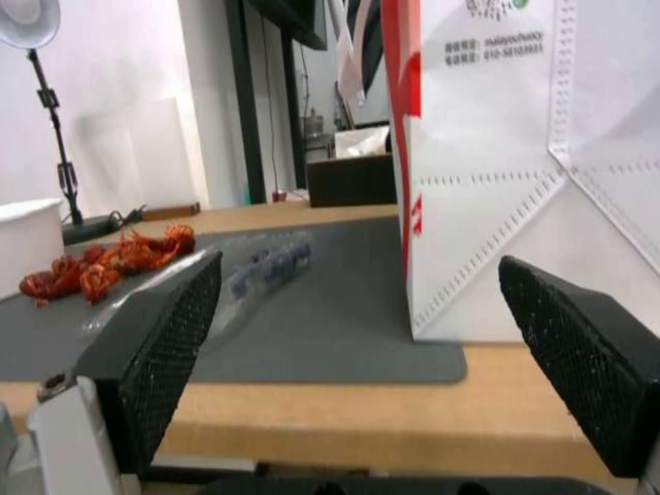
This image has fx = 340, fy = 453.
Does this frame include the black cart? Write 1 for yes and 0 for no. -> 0
what's the real distance the spot at pixel <579, 187> to the spot at pixel <92, 106>
In centimeters, please. -> 111.8 centimetres
Depth of the spot at pixel <260, 226> minus depth of the spot at pixel <259, 458> (centimeters)? -> 45.1 centimetres
